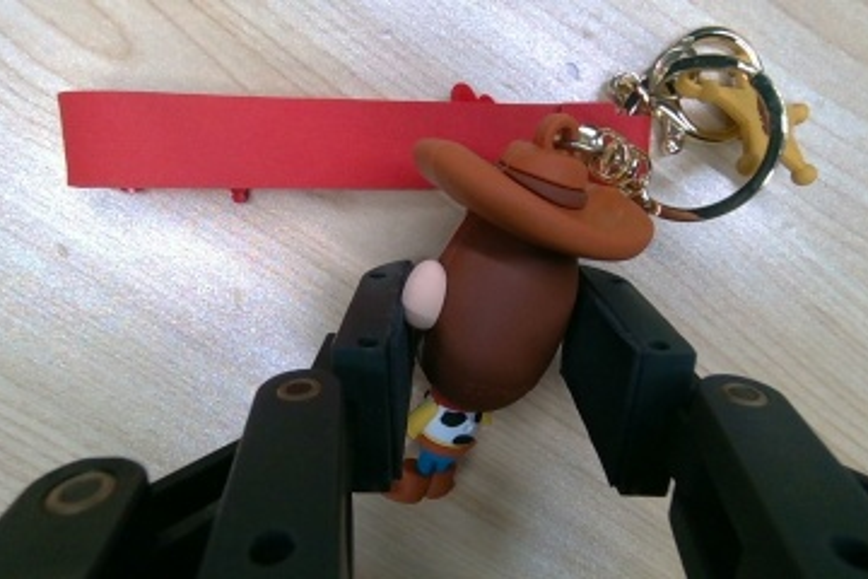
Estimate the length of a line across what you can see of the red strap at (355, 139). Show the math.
Real size ~ 1.6 cm
Endpoints: (355, 100), (355, 186)
Apparent size = 186 - 100 = 86 px
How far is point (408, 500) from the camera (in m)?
0.100
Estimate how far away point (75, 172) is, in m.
0.091
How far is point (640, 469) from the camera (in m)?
0.076
